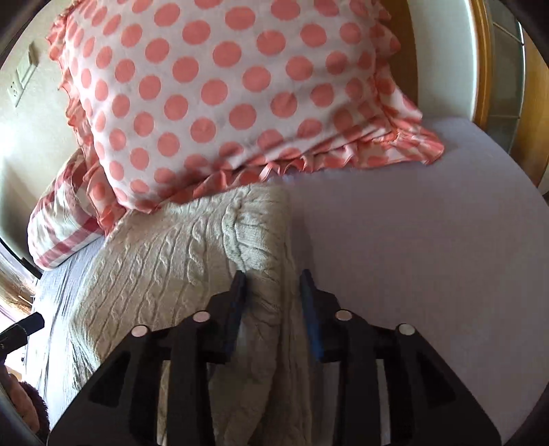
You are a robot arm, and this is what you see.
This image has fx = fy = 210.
Question: Which object, point (370, 271) or point (321, 221), has more distance to the camera? Use a full sentence.
Answer: Measured from the camera, the farther of point (370, 271) and point (321, 221) is point (321, 221).

Question: Camera distance of point (205, 348) in cm? Use a full sentence.
Answer: Relative to the camera, point (205, 348) sits at a depth of 6.7cm.

Question: Does point (303, 177) fall at a range of less than 30cm from the camera? (yes/no)
Answer: yes

